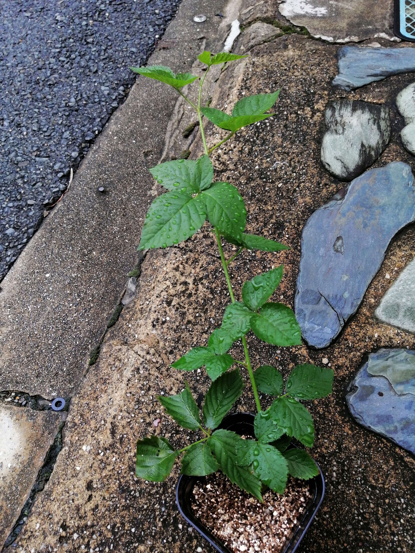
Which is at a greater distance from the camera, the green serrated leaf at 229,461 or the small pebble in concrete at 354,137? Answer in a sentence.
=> Checking the green serrated leaf at 229,461 against the small pebble in concrete at 354,137, the farther from the camera turns out to be the small pebble in concrete.
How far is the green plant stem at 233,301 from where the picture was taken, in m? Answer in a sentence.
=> Relative to the camera, the green plant stem at 233,301 sits at a depth of 0.363 m.
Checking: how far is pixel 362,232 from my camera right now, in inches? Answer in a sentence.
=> The estimated depth of pixel 362,232 from the camera is 21.7 in.
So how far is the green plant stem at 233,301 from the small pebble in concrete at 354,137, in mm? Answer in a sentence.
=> The green plant stem at 233,301 and the small pebble in concrete at 354,137 are 335 mm apart.
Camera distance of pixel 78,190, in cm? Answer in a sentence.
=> Relative to the camera, pixel 78,190 sits at a depth of 74.6 cm.
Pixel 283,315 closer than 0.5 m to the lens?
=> Yes
